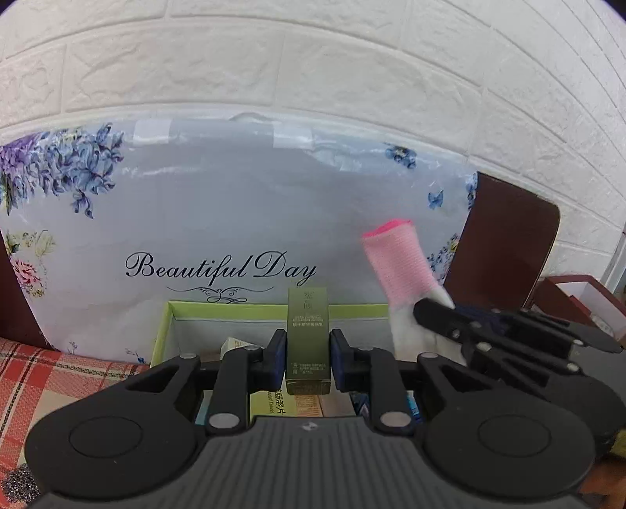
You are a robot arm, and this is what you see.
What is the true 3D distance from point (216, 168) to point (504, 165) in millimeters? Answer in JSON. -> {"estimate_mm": 307}
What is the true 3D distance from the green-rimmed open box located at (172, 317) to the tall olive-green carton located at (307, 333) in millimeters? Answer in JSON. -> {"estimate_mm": 171}
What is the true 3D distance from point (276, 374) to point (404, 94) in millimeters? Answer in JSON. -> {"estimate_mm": 242}
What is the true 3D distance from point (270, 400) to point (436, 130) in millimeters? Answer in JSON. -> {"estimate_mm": 290}
